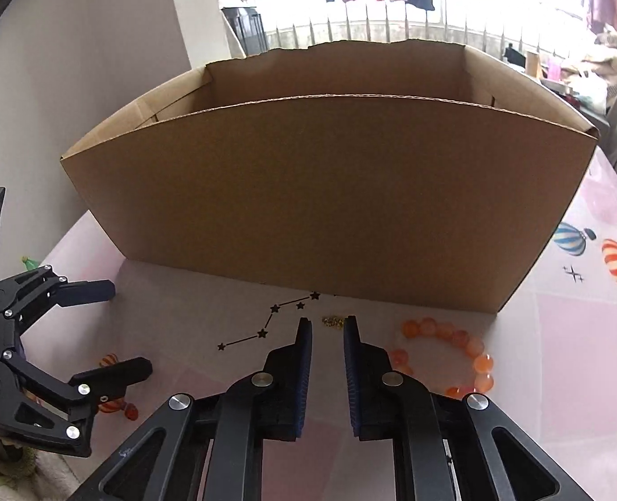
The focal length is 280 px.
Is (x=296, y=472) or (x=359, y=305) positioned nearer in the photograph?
(x=296, y=472)

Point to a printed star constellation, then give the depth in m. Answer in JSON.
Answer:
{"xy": [270, 320], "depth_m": 0.164}

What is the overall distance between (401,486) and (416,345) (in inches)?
4.00

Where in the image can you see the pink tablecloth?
(591,369)

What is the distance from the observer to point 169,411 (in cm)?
5.8

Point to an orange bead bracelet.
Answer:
(450,355)

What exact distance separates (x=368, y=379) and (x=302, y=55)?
12.03 inches

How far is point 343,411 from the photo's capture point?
0.123 m

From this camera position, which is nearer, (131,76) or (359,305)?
(359,305)

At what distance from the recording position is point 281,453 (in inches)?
4.46

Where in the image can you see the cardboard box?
[323,190]

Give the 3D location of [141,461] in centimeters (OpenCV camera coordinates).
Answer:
(-4.3, 5.0, 4.3)

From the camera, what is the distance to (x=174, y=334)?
0.548 ft

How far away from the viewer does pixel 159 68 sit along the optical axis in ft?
2.778

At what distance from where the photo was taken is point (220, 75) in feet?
0.925

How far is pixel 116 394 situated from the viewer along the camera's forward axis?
11.0 cm

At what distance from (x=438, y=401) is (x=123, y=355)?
0.669 feet

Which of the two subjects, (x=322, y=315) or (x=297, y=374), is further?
(x=322, y=315)

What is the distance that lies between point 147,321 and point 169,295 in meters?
0.028

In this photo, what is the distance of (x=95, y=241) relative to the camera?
271 mm

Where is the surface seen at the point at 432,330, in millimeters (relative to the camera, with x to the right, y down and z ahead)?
(68, 44, 137)
